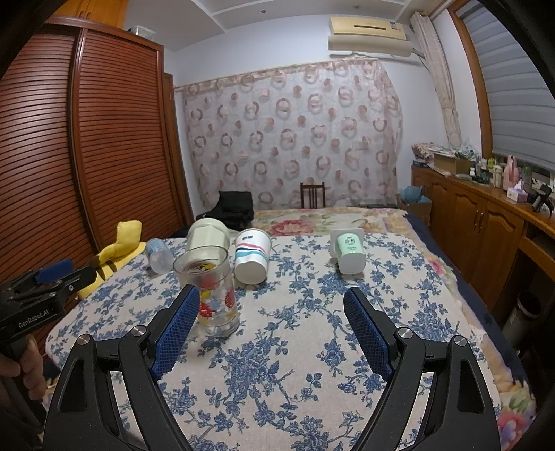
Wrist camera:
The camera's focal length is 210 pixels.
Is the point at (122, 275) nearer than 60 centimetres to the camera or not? yes
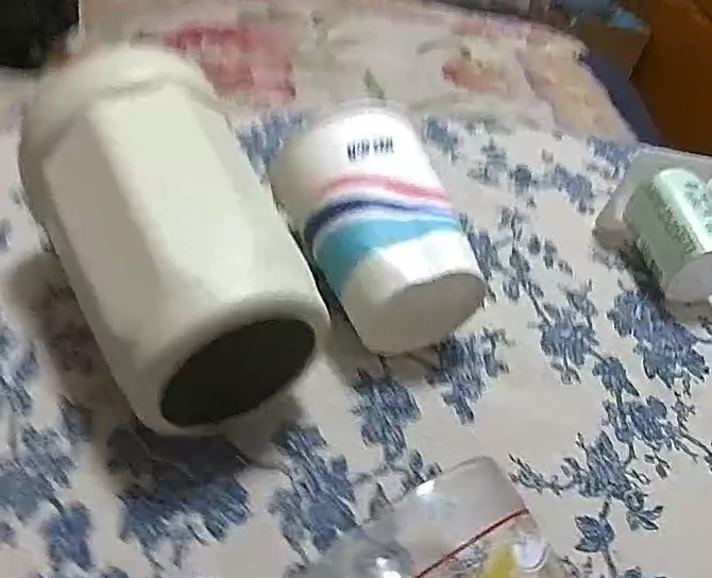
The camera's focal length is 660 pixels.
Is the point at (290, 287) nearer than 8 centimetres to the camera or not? no
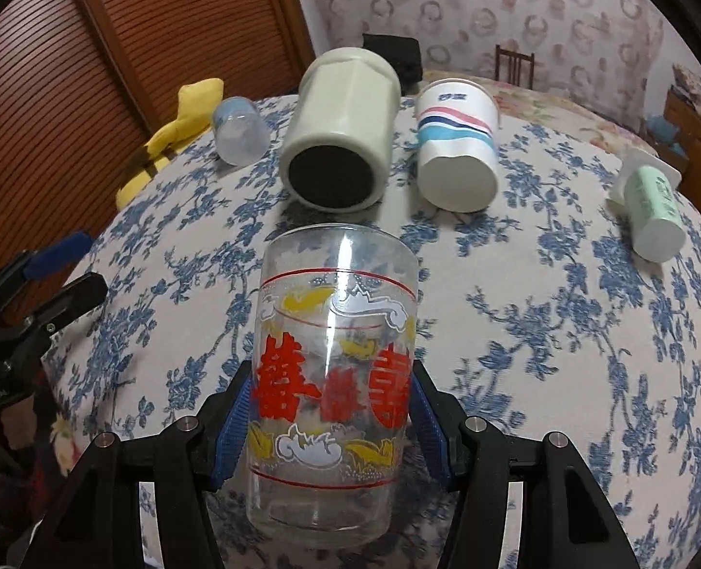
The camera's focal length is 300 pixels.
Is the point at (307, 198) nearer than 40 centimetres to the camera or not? yes
